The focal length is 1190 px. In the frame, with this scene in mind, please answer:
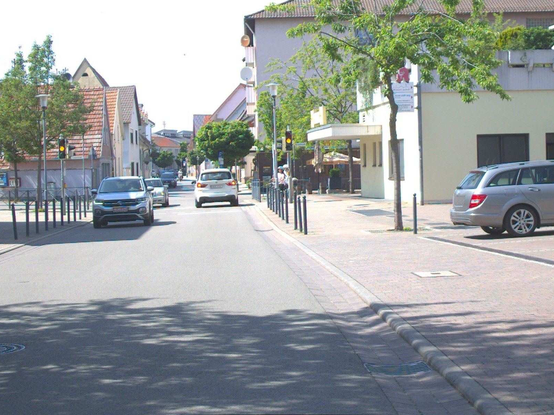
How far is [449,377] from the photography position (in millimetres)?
8693

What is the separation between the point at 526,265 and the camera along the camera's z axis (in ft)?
53.6

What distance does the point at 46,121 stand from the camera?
2085 inches

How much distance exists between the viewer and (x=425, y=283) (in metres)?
14.4

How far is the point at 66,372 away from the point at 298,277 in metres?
7.24

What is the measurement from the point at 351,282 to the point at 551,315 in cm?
424

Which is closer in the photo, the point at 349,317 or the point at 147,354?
the point at 147,354

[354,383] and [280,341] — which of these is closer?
[354,383]

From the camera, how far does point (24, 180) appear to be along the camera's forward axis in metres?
76.5

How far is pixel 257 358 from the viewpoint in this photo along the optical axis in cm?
936

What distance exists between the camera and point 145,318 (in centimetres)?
1171

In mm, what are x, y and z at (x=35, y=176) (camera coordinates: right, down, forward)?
(-15587, -2017, 76592)

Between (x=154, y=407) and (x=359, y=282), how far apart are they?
769cm

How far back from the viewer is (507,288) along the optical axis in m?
13.6

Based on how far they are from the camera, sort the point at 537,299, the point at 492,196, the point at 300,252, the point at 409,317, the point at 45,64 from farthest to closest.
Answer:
1. the point at 45,64
2. the point at 492,196
3. the point at 300,252
4. the point at 537,299
5. the point at 409,317

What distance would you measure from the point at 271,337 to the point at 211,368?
1598mm

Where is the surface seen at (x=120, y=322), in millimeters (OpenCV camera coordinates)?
(-1516, 1113, 11503)

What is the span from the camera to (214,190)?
1940 inches

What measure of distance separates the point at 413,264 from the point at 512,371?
8.67 metres

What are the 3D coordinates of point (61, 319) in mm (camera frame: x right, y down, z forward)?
(-2140, 1107, 11782)

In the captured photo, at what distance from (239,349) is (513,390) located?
2816mm

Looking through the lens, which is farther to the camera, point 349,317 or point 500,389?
point 349,317

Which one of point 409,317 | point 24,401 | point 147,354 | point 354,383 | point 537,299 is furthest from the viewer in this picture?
point 537,299
